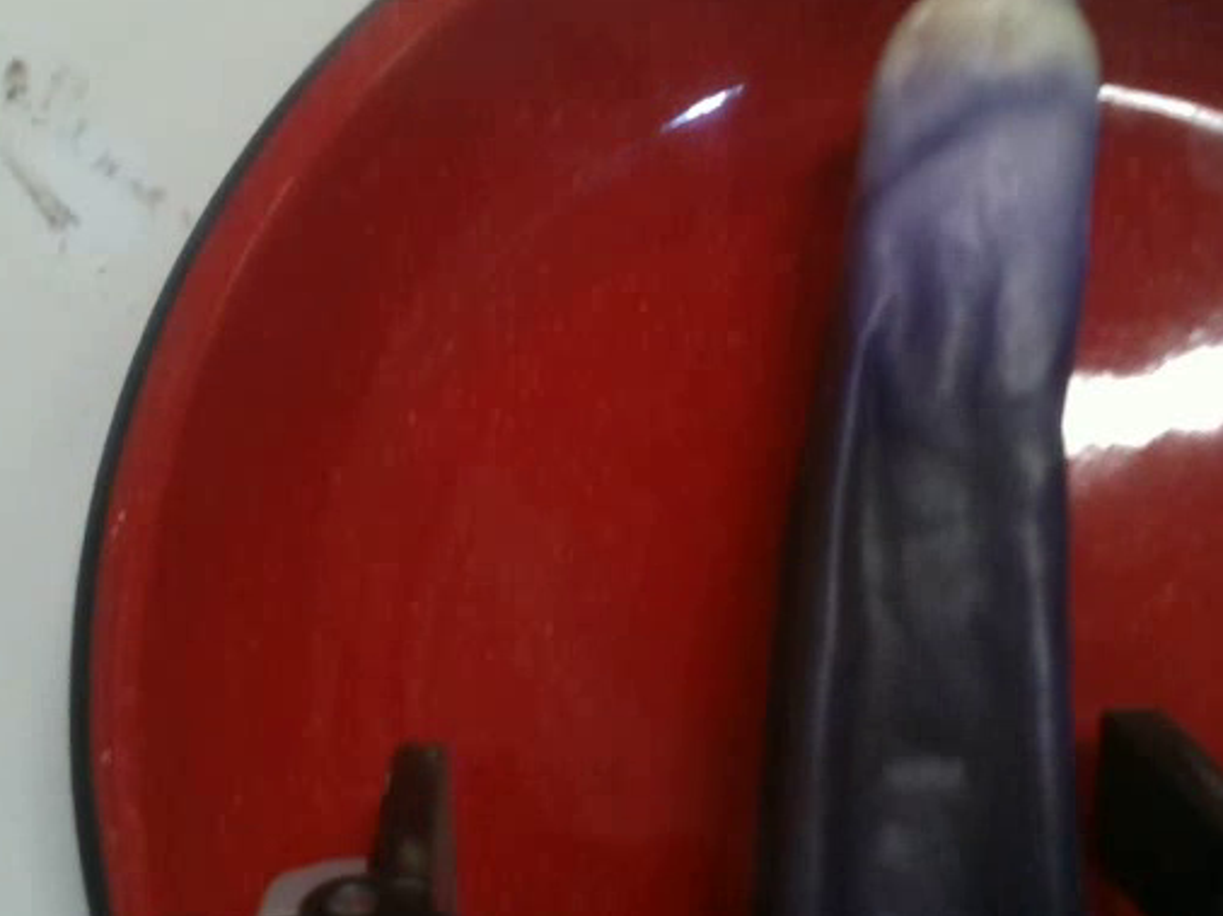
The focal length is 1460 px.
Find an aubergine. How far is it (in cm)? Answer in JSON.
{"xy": [922, 815], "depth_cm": 17.3}
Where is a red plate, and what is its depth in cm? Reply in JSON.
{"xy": [450, 465], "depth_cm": 21.1}
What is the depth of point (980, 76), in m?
0.185
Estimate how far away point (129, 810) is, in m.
0.176
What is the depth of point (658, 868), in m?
0.200
